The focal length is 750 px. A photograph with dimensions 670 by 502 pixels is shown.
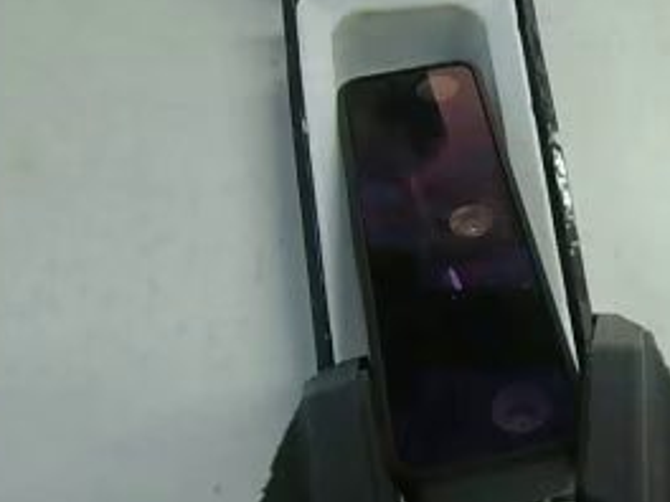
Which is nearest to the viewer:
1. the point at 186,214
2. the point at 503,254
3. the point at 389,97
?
the point at 503,254

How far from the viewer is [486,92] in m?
0.14

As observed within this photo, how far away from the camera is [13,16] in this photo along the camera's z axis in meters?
0.19

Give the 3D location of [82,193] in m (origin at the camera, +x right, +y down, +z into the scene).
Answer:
(-0.048, -0.010, 0.168)

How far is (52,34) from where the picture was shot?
0.605 feet

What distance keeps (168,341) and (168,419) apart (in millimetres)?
15

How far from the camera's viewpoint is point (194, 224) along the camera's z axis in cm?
16.4

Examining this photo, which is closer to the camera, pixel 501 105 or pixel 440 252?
pixel 440 252

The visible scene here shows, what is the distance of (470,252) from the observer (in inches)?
4.70

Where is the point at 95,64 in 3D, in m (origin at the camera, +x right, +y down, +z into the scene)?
(-0.047, -0.037, 0.180)

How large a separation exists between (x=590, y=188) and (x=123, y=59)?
0.333 feet

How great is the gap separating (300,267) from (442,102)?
4.4cm

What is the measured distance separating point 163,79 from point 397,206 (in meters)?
0.07

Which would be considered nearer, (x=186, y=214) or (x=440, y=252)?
(x=440, y=252)

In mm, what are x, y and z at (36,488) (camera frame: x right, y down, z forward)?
(-52, 43, 145)

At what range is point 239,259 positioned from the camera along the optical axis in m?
0.16

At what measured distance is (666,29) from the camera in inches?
6.95

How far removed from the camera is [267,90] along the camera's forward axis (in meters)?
0.17

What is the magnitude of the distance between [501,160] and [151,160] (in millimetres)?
76

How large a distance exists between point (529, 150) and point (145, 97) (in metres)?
0.08

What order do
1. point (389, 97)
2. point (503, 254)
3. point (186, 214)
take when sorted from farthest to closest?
point (186, 214) → point (389, 97) → point (503, 254)

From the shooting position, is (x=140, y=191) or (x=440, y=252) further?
(x=140, y=191)

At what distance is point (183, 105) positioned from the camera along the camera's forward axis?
0.17 meters
